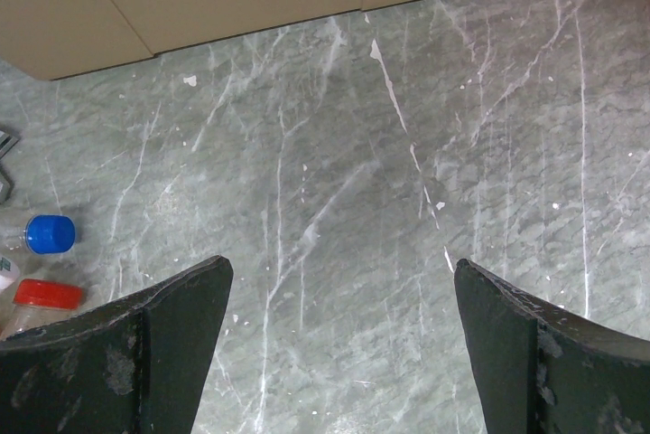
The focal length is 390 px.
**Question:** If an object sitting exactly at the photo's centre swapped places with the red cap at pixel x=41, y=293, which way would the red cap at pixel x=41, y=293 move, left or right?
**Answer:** Right.

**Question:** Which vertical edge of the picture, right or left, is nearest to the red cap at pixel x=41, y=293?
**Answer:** Left.

